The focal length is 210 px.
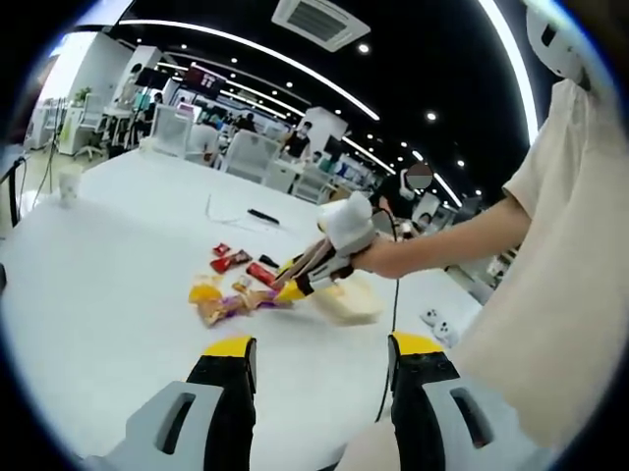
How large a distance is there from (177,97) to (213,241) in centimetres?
597.9

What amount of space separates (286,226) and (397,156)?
5.49m

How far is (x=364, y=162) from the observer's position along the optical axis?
17.915 ft

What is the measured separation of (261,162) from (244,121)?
3412 mm

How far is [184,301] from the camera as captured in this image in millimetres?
257

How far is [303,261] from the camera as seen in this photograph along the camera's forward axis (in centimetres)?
34.4

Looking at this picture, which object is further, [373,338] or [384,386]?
[373,338]

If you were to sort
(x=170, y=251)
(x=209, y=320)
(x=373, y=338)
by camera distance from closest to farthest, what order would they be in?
(x=209, y=320) < (x=170, y=251) < (x=373, y=338)

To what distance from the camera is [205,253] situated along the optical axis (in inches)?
15.11

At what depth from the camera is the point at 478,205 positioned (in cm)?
161.9

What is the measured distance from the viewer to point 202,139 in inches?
68.19

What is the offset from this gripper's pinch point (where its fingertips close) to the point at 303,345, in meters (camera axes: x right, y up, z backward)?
(-0.022, -0.120, -0.182)

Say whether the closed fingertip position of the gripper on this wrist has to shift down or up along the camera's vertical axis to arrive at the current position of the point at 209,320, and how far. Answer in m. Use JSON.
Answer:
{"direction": "down", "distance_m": 0.060}

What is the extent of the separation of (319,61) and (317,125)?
2320 millimetres

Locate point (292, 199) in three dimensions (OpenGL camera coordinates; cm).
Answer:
(-14.8, 23.2, -116.3)

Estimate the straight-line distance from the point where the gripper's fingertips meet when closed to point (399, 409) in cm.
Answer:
7.7

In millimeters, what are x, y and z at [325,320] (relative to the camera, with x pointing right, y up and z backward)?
(15, -158, -393)

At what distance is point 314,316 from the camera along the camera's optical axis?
0.39 metres

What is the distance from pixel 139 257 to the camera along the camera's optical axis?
10.35 inches

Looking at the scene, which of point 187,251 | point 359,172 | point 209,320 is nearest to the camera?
point 209,320

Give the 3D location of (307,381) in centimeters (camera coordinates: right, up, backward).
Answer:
(-1.6, -19.8, -24.5)

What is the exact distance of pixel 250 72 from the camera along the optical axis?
391.1 centimetres

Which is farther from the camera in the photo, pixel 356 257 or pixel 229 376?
pixel 356 257

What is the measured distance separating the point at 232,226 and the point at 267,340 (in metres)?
0.36

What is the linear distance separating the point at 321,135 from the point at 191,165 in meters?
5.13

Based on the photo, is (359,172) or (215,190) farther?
(359,172)

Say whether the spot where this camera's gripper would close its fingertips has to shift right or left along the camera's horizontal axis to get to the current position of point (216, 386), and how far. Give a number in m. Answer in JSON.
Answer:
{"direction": "left", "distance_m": 0.036}
